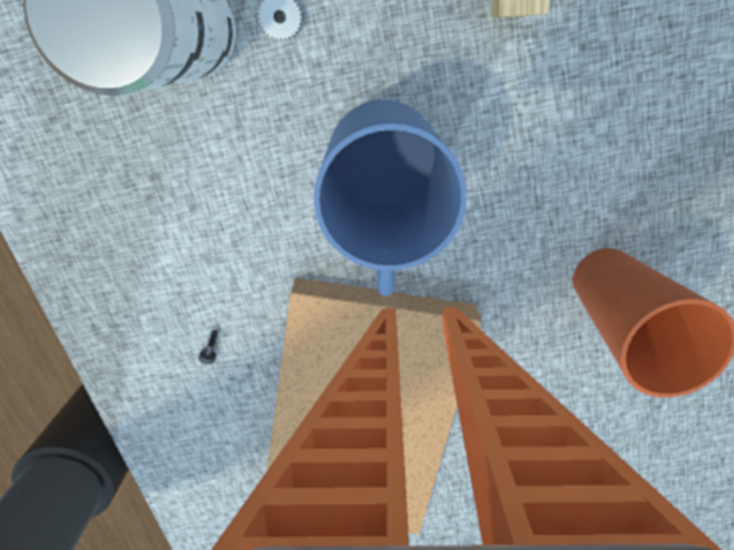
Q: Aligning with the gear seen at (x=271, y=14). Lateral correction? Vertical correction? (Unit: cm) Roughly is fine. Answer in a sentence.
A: The end effector points straight at the gear seen at (x=271, y=14) after shifting 8 cm left and 11 cm up.
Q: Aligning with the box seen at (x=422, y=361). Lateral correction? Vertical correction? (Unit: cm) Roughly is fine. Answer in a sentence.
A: The end effector points straight at the box seen at (x=422, y=361) after shifting 2 cm right and 15 cm down.
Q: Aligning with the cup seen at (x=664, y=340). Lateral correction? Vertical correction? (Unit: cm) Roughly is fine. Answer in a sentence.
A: The end effector points straight at the cup seen at (x=664, y=340) after shifting 19 cm right and 11 cm down.
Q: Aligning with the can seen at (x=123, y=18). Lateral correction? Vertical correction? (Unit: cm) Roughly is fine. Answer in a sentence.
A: The end effector points straight at the can seen at (x=123, y=18) after shifting 13 cm left and 10 cm up.
